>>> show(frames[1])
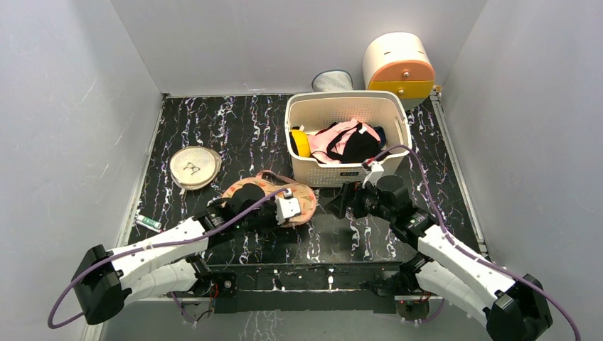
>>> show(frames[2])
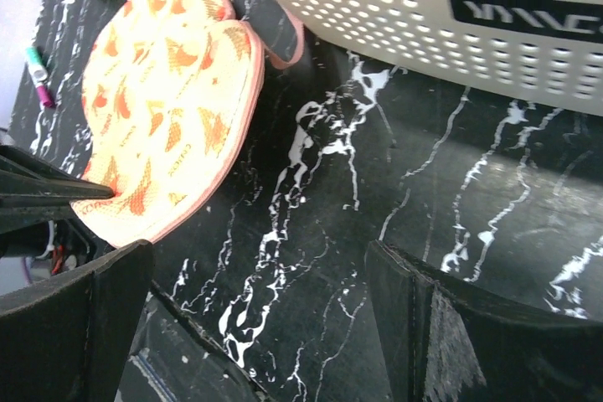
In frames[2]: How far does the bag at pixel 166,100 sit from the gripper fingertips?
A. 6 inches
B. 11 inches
A.
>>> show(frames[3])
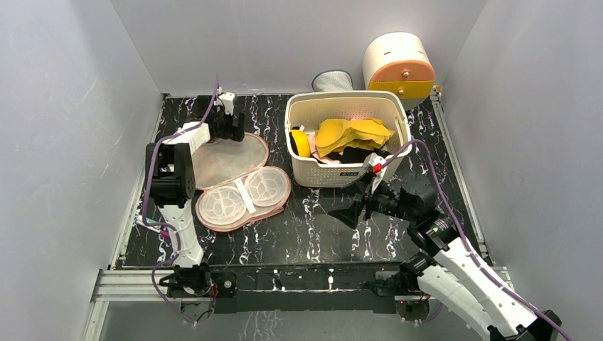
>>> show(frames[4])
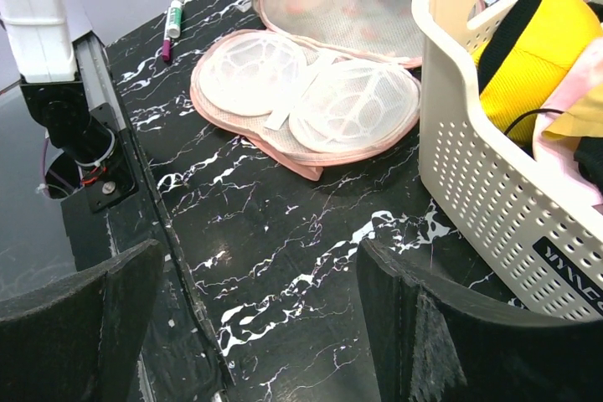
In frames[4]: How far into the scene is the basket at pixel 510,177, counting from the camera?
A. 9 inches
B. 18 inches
A.
